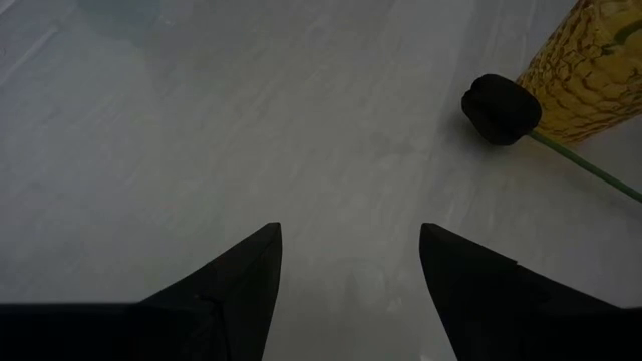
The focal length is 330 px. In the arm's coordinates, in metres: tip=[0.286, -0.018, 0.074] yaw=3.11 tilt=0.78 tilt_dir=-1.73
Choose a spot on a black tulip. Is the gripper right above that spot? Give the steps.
Black tulip: pixel (501, 108)
Where the gripper would land: (325, 275)
Gap right in the picture ≈ 0.096 m
Gap up in the picture ≈ 0.088 m
Picture right, in the arm's axes = (cos(yaw), sin(yaw)) = (cos(3.11), sin(3.11)) = (-1.000, 0.032)
Picture up, in the arm's axes = (-sin(yaw), cos(yaw)) = (-0.032, -1.000)
Move = gap right × picture right + gap up × picture up = 0.096 × (-1.000, 0.032) + 0.088 × (-0.032, -1.000) = (-0.099, -0.085) m
New position = tip + move = (0.286, -0.018) + (-0.099, -0.085) = (0.187, -0.103) m
Distance to move = √((-0.099)² + (-0.085)²) = 0.130 m
Lined up (within 0.02 m)? 0.130 ≥ 0.02, so no
